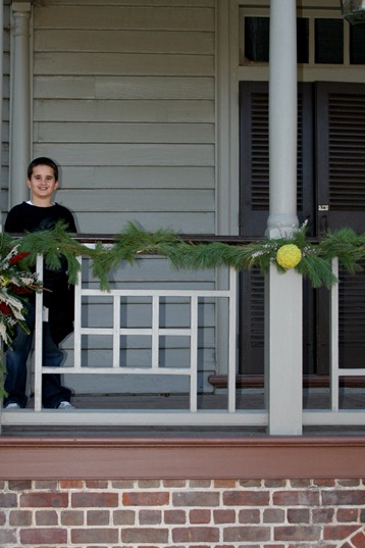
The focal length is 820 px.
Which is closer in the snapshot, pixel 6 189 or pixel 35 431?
pixel 35 431

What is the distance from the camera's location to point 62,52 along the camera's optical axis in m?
6.10

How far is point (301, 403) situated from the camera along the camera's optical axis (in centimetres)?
399

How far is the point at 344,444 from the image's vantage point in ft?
12.8

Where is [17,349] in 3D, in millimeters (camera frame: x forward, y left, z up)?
(4327, 877, -402)

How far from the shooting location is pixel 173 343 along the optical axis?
6076 millimetres

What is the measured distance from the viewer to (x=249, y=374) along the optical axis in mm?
6115

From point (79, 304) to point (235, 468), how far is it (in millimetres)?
1109

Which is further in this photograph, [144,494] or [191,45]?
[191,45]

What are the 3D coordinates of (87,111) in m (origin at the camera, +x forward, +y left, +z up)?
(6.10, 0.71, 1.20)

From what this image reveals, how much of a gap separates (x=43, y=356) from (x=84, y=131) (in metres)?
2.19

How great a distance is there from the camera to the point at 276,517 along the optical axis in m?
3.90

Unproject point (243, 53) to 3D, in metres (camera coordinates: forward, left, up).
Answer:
(6.30, -0.46, 1.68)

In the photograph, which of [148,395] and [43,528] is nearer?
[43,528]

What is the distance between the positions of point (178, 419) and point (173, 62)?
10.3 feet

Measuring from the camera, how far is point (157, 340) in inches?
157

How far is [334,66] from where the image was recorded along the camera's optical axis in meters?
6.30

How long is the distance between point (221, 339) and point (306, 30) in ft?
8.02

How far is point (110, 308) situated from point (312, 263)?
7.74 feet

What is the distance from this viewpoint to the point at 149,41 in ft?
20.2

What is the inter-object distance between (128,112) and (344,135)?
1645 mm
